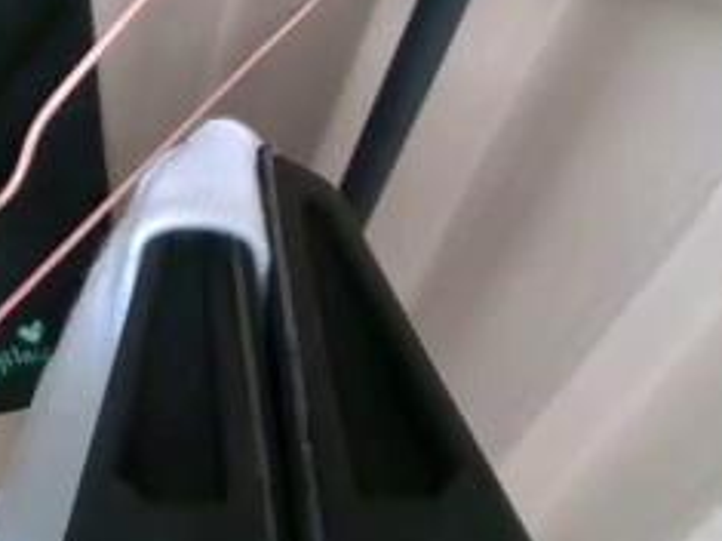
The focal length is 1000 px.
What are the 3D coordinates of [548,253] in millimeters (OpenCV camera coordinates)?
(127, -13, 745)

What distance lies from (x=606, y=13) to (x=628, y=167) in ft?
0.325

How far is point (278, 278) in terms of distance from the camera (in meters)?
0.108

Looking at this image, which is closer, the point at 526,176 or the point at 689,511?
the point at 526,176

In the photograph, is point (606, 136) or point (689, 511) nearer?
point (606, 136)

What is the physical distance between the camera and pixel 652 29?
636 millimetres

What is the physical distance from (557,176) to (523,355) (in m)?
0.147

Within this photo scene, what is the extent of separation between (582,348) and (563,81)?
0.193 meters

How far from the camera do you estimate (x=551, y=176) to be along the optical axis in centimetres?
72.1

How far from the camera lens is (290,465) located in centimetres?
9.1

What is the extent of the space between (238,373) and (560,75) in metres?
0.625

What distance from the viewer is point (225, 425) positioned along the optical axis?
0.296 feet

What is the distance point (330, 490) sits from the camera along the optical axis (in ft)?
0.279

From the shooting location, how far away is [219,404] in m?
0.092

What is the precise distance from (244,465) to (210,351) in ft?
0.055

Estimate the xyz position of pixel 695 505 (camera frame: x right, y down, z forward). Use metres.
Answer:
(0.251, 0.180, 0.839)

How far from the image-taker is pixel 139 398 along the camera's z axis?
95mm

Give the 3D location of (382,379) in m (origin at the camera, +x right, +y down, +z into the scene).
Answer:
(0.002, 0.011, 0.101)

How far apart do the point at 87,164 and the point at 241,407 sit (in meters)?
0.633

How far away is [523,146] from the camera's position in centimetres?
72.8

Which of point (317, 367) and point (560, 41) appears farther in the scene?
point (560, 41)

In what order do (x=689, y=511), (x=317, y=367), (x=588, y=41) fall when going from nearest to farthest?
(x=317, y=367), (x=588, y=41), (x=689, y=511)

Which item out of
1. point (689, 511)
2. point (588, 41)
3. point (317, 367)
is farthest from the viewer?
point (689, 511)
